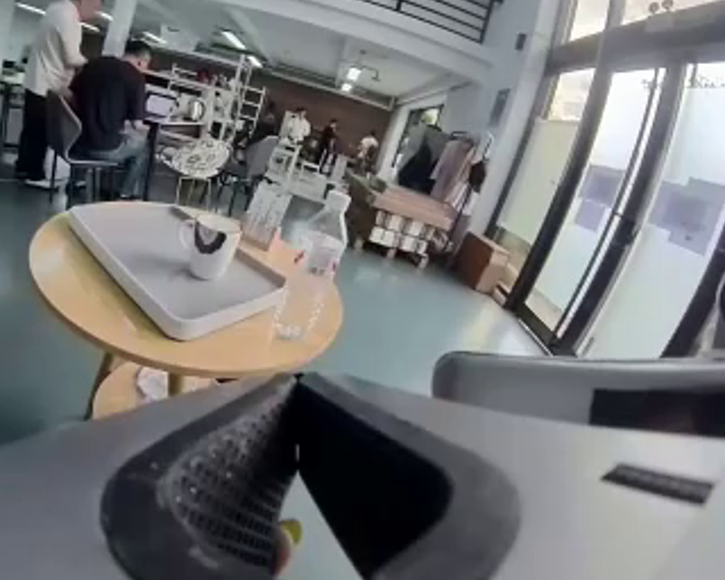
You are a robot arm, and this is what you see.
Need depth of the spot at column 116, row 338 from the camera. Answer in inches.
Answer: approx. 13.6 in
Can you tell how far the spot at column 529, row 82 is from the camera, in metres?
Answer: approx. 3.223 m
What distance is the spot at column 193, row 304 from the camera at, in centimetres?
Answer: approx. 45.6 cm
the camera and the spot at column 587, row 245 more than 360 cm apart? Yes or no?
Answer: no
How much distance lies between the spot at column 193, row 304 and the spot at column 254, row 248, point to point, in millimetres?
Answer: approx. 322 mm
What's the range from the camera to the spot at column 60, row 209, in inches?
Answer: approx. 65.8 in
